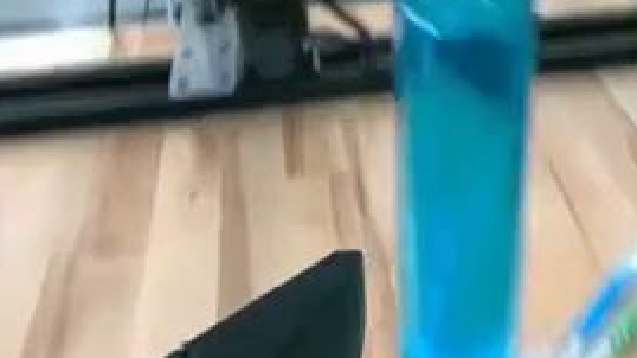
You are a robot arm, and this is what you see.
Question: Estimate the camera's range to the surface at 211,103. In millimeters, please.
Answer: Approx. 597 mm.

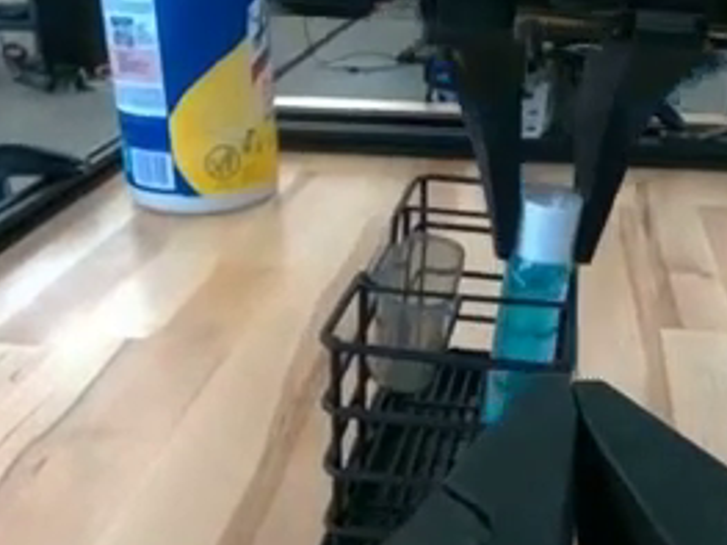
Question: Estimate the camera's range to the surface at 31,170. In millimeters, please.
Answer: Approx. 698 mm.

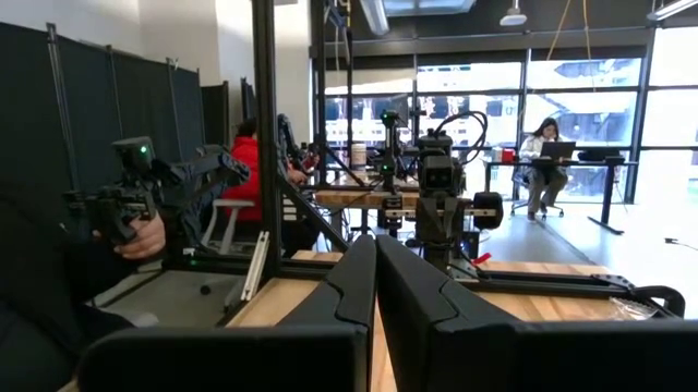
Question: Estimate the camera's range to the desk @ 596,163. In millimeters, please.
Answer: Approx. 3731 mm.

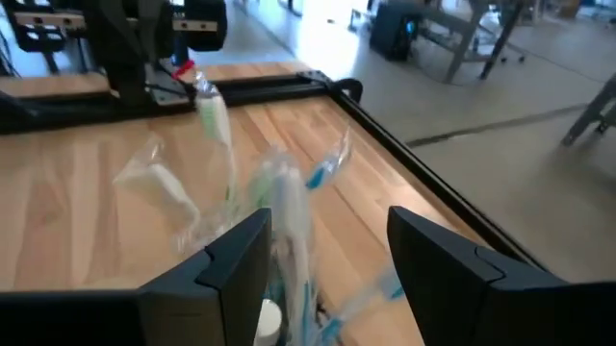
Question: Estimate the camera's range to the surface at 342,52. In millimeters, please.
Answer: Approx. 3152 mm.

